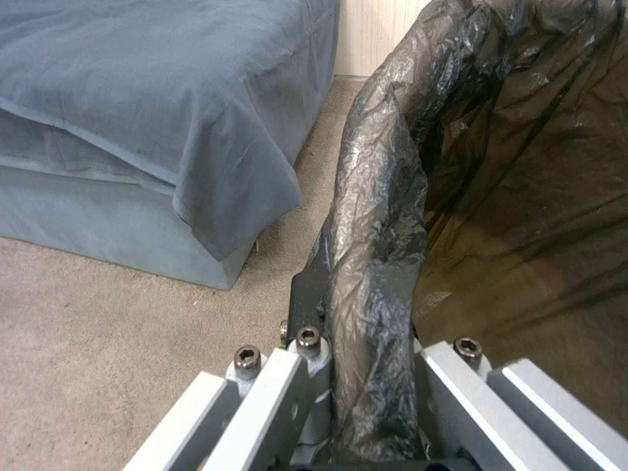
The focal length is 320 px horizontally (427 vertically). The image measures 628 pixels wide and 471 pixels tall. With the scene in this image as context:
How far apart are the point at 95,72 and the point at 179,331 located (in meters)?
0.294

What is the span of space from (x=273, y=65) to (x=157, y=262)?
0.321 meters

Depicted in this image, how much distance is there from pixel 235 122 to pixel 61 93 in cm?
20.9

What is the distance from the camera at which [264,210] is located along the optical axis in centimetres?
45.1

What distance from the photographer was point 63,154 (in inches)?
16.57

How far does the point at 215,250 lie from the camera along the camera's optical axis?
436 millimetres

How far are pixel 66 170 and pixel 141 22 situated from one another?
20.7 centimetres

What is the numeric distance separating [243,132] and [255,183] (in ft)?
0.185

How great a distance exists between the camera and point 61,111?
0.385 metres

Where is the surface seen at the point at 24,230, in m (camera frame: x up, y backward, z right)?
(0.017, -0.640, -0.578)

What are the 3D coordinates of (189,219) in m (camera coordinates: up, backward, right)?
(0.019, -0.375, -0.144)

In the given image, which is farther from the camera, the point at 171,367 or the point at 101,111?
the point at 171,367

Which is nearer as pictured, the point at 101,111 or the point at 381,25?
the point at 101,111

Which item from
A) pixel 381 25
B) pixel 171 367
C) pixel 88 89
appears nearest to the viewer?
pixel 88 89

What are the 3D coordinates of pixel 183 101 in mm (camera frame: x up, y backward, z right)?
(116, -354, -142)

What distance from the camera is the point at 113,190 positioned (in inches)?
19.02

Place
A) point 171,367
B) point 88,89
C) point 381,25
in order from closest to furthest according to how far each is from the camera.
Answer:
point 88,89, point 171,367, point 381,25

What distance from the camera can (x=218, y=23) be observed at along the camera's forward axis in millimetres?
472

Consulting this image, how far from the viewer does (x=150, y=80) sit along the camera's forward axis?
36.1 cm

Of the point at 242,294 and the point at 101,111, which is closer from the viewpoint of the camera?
the point at 101,111

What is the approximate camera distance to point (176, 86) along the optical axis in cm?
35.7

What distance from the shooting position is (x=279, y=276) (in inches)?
22.15

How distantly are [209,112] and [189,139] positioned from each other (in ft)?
0.101
